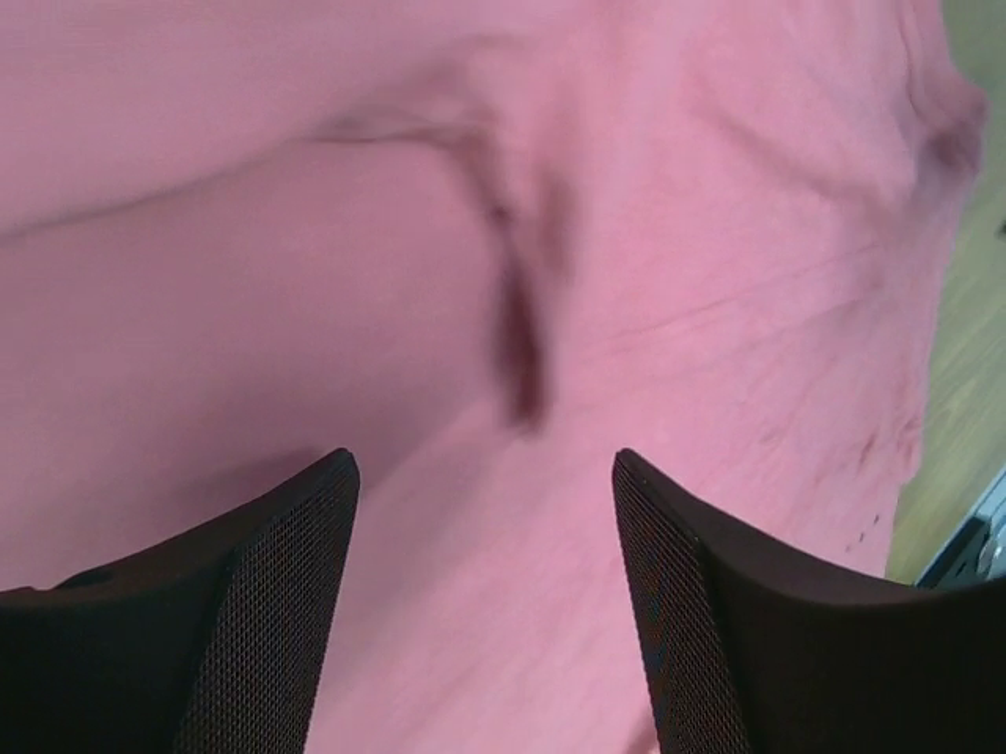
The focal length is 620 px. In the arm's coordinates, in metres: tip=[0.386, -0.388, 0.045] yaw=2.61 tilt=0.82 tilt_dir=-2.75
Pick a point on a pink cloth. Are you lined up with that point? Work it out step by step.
Pink cloth: pixel (708, 192)
Spot straight below the gripper: (435, 424)
Offset right in the picture: about 0.101 m
Offset up in the picture: about 0.063 m
Picture right, in the arm's axes = (cos(yaw), sin(yaw)) = (cos(2.61), sin(2.61)) = (-0.862, 0.507)
Picture up, in the arm's axes = (-sin(yaw), cos(yaw)) = (-0.507, -0.862)
Move = offset right * picture right + offset up * picture up = 0.101 * (-0.862, 0.507) + 0.063 * (-0.507, -0.862) = (-0.119, -0.003) m
New position = tip + move = (0.386, -0.388) + (-0.119, -0.003) = (0.267, -0.391) m
Distance to move = sqrt((-0.119)^2 + (-0.003)^2) = 0.119 m
Lined up (within 0.02 m)? 0.119 >= 0.02, so no
